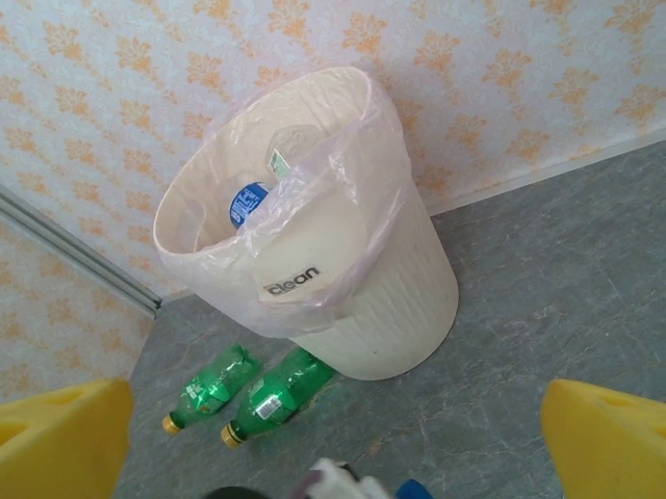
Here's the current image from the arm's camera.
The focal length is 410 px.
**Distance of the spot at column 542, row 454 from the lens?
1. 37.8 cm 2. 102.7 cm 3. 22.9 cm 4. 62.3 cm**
1

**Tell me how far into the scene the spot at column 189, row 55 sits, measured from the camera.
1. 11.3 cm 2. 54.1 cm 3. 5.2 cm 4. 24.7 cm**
2

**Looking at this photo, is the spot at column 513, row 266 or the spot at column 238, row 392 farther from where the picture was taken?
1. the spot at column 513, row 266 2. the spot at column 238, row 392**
2

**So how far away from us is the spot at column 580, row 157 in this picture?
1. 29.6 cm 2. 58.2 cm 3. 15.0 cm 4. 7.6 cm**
2

